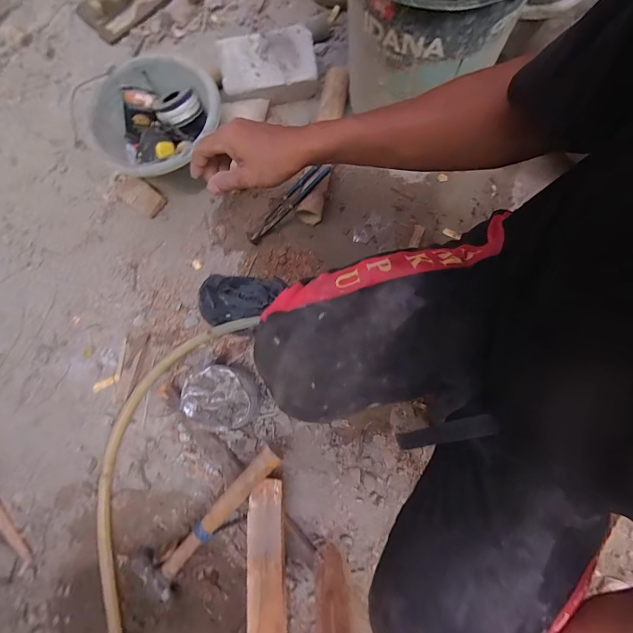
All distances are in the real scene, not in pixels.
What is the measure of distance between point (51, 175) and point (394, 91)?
77.5cm

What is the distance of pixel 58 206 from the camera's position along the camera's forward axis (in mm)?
773

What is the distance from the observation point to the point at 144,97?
0.683 m

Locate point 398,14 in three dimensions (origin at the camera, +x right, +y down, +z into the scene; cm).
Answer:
(11.2, -41.4, 46.7)

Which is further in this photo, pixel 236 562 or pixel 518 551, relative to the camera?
pixel 236 562

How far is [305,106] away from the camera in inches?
31.26

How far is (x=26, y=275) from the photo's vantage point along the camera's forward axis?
0.739 metres

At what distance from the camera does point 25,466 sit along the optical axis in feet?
2.127

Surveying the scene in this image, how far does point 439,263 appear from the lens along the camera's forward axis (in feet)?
1.135

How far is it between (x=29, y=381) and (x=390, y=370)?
75.4 cm

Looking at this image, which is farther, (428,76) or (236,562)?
(236,562)

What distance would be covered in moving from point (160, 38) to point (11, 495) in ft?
3.471

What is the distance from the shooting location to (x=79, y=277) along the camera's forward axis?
732mm

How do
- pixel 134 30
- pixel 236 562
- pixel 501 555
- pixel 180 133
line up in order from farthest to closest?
pixel 134 30
pixel 180 133
pixel 236 562
pixel 501 555

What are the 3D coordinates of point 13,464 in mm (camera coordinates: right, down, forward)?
(-573, 281, 646)

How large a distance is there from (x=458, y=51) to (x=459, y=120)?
0.930 ft

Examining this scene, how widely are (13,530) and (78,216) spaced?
633 mm

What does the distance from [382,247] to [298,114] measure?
38.7cm

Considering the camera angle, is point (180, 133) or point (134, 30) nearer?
point (180, 133)

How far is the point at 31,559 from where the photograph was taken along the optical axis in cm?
61.4

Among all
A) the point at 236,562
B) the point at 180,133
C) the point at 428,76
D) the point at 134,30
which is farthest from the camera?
the point at 134,30

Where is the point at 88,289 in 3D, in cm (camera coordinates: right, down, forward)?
(-48.3, -5.8, 72.4)

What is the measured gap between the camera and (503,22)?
1.568 ft
